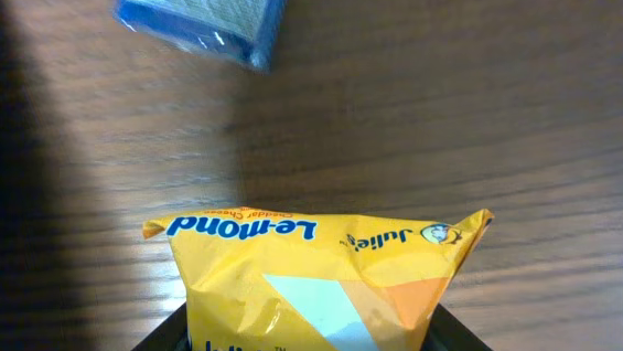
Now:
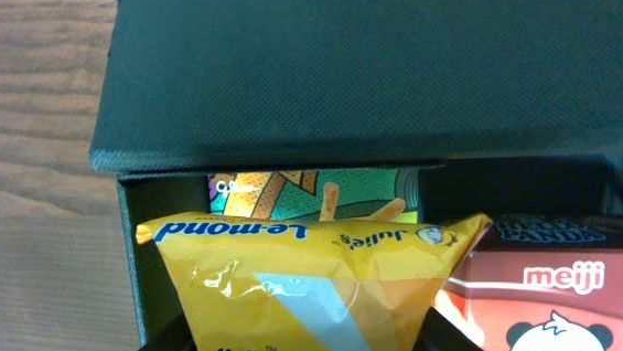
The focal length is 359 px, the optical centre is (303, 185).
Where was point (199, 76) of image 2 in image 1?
out of view
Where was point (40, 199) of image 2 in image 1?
out of view
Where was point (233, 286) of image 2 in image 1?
moved
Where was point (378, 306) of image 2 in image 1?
moved
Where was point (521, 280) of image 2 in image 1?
out of view
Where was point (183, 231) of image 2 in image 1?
moved
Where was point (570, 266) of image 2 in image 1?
out of view
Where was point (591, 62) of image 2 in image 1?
out of view
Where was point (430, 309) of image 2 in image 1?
on the gripper
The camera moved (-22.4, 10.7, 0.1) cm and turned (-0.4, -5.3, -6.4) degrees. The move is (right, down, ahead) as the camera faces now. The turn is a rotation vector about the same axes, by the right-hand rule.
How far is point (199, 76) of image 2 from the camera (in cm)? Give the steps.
In image 1: out of view, so can't triangulate
Estimated depth ≈ 8.5 cm
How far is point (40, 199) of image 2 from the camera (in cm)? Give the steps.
In image 1: out of view, so can't triangulate
Estimated depth ≈ 18.0 cm
